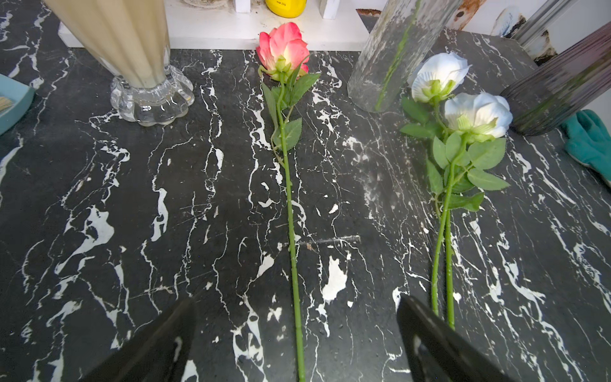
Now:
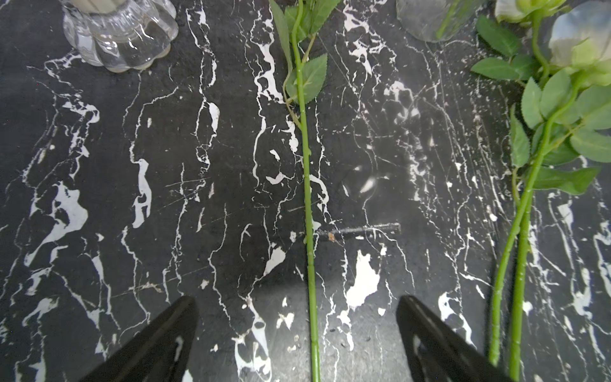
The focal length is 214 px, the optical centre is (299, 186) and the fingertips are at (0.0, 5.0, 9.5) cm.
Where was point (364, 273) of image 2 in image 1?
[335, 274]
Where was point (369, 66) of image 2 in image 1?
[331, 126]
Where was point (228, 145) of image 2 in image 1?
[230, 179]
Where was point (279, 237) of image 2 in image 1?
[268, 247]
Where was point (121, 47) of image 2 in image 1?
[154, 109]
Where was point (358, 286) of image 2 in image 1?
[331, 284]
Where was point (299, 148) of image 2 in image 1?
[283, 181]
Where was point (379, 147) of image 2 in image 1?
[341, 181]
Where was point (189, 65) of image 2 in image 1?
[201, 122]
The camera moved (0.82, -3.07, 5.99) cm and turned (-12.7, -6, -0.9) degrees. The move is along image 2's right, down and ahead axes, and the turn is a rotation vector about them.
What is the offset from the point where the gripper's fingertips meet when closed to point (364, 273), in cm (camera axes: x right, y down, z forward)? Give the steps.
Same point in image 1: (335, 274)
Lens distortion: small
Corrected for the turn = (335, 274) rotated by (12.7, 6, 0.9) degrees = (355, 224)
Disparity in y = 224 − 273 = -49 px
Pixels from centre = 224 − 186 = 38 px
Depth = (focal length × move down − pixels from centre × move ahead) / disparity = (214 × (-3.07) − 38 × 5.99) / (-49) = (-656.98 − 227.62) / (-49) = -884.6 / (-49) = 18.1 cm
Right of the camera ≈ 5.6 cm
Down from the camera ≈ 6.9 cm
From the fingertips = (right, down, depth) − fingertips = (5.6, 6.9, 18.1) − (0.0, 5.0, 9.5) = (5.6, 1.9, 8.6) cm
Would the fingertips close on that exact spot? no
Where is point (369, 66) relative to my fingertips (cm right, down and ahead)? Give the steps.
Same point in image 1: (331, 126)
Lens distortion: small
Corrected for the turn = (331, 126) rotated by (12.7, 6, 0.9) degrees = (360, 69)
Disparity in x = 360 − 369 = -9 px, too small to triangulate
Estimated depth ≈ 21.9 cm
Right of the camera ≈ 7.2 cm
Down from the camera ≈ -11.5 cm
From the fingertips = (right, down, depth) − fingertips = (7.2, -11.5, 21.9) − (0.0, 5.0, 9.5) = (7.2, -16.5, 12.4) cm
Would the fingertips close on that exact spot? no
